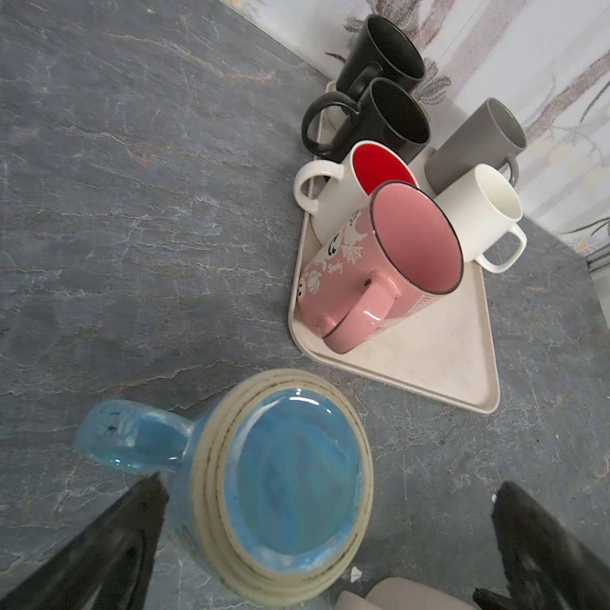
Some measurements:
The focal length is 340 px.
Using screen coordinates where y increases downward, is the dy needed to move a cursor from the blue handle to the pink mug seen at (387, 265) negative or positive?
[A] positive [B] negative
[B] negative
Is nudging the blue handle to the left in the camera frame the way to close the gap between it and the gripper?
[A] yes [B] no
[B] no
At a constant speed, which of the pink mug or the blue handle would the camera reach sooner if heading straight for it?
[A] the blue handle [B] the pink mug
[A] the blue handle
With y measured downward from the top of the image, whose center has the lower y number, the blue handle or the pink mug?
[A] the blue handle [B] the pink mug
[B] the pink mug
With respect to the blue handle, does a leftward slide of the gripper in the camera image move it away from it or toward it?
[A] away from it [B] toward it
[B] toward it
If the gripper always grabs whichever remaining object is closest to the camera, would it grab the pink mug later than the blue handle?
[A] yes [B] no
[A] yes
